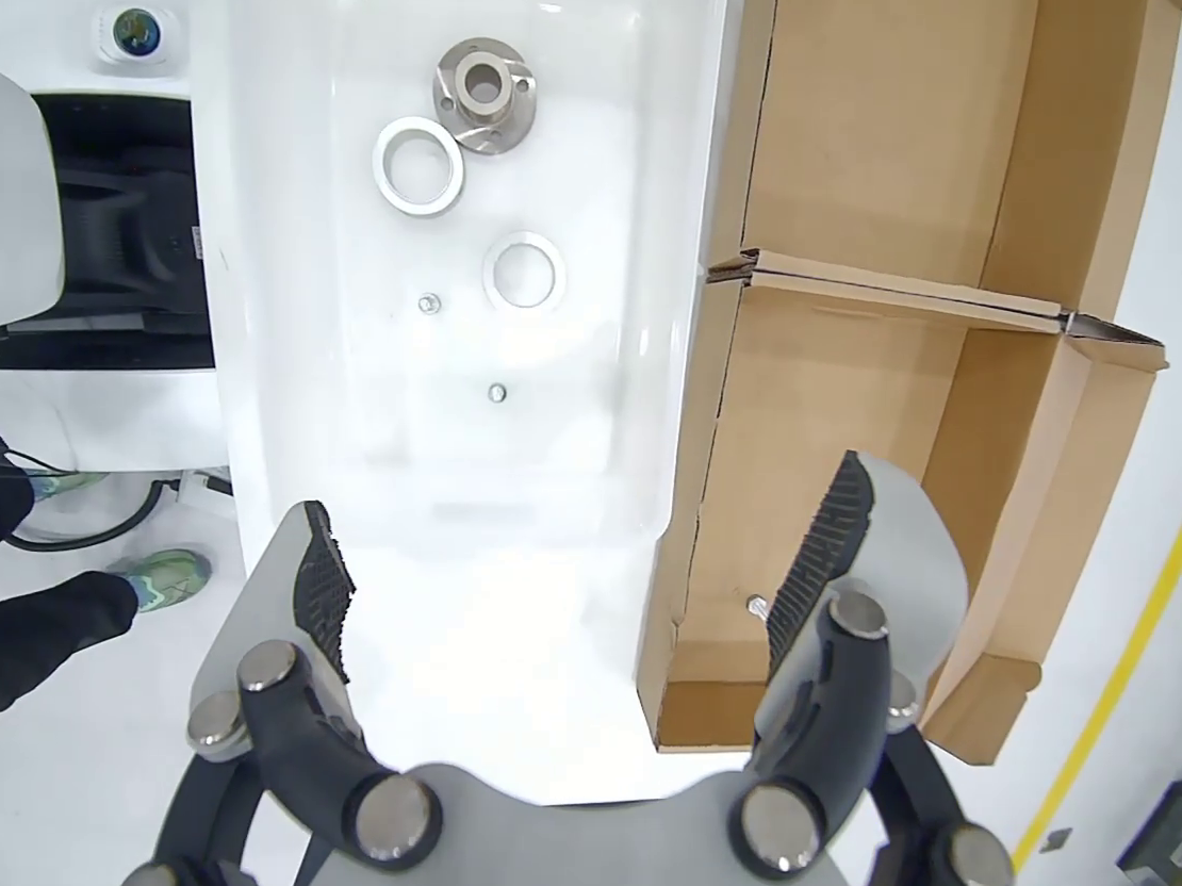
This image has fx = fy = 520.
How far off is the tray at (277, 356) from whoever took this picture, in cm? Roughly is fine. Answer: 31
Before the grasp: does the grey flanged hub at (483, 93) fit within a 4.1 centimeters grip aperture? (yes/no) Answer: No
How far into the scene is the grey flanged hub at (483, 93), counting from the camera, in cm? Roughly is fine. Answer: 27
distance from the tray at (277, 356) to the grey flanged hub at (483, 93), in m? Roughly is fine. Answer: 0.19
